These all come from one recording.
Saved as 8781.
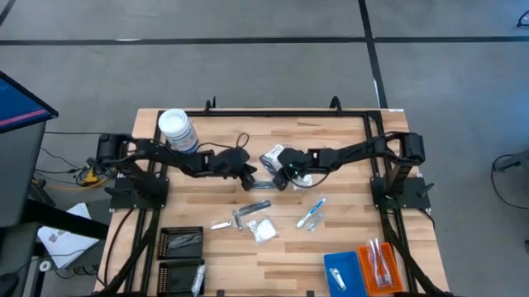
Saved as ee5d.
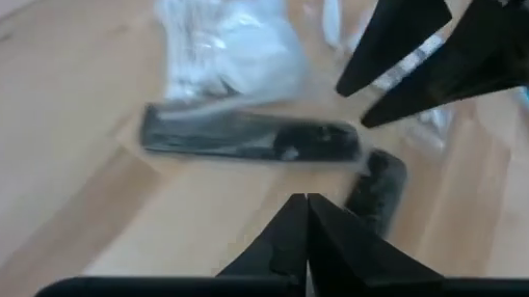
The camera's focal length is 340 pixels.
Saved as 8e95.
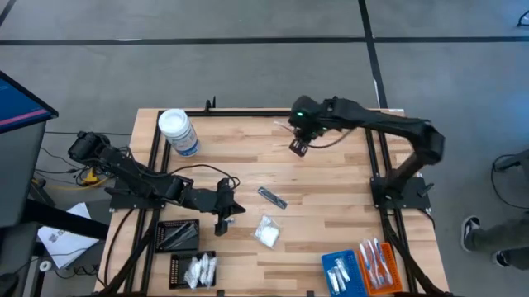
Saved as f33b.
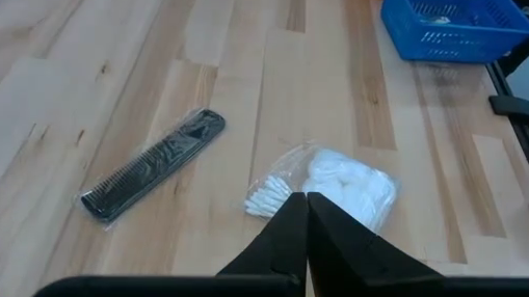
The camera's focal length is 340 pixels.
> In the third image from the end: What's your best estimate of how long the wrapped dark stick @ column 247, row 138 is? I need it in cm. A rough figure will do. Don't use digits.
thirteen centimetres
